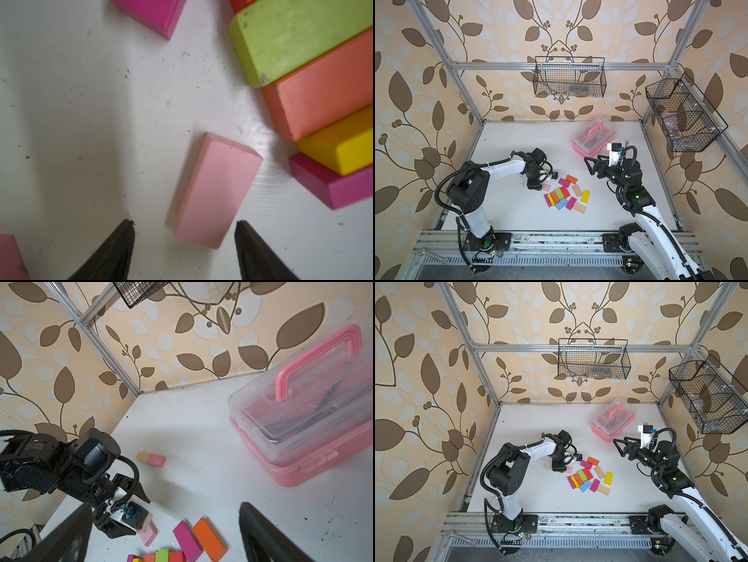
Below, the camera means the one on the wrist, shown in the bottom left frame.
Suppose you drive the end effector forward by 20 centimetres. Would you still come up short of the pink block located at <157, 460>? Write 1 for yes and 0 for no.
1
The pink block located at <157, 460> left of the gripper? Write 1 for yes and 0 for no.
1
